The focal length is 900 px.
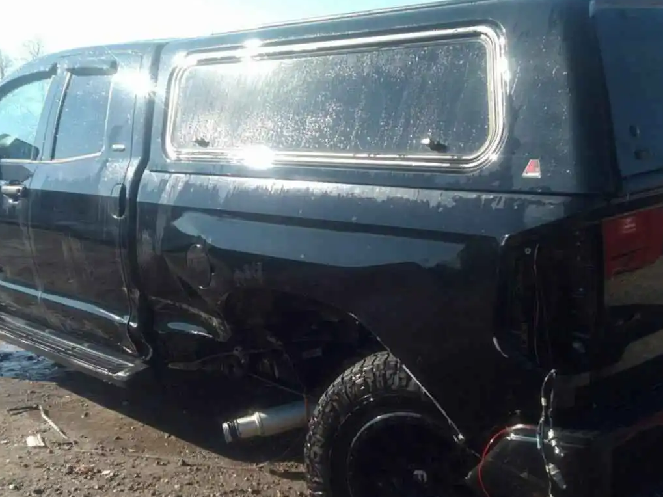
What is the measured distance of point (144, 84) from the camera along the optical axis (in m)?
4.38

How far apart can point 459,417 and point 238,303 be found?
1.17 m

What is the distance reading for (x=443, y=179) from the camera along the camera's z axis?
2947 millimetres

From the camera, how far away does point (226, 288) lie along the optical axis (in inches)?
145

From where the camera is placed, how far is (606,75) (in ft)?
9.08

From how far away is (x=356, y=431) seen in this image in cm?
336

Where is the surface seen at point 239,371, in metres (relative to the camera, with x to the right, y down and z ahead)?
(-0.43, 0.57, 4.11)

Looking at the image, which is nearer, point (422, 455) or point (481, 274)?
point (481, 274)

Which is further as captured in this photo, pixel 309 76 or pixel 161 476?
pixel 161 476

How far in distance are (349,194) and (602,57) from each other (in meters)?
0.95

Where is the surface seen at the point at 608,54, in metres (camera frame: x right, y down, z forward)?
(0.85, -0.59, 2.81)

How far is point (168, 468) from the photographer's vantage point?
4.40 metres

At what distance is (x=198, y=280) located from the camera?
3.81 metres

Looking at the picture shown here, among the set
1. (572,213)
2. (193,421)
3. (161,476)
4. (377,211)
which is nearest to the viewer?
(572,213)

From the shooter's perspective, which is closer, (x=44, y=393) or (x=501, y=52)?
(x=501, y=52)

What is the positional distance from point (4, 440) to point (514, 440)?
3186mm

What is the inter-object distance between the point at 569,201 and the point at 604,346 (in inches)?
18.4

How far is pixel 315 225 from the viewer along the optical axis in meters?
3.28

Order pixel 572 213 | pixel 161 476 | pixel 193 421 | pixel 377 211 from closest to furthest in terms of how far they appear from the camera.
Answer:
pixel 572 213, pixel 377 211, pixel 161 476, pixel 193 421

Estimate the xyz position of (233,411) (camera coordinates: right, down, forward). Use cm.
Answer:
(-57, 96, 521)

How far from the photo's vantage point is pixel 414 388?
3140 mm

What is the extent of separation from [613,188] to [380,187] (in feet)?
2.66

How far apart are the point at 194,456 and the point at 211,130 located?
171cm
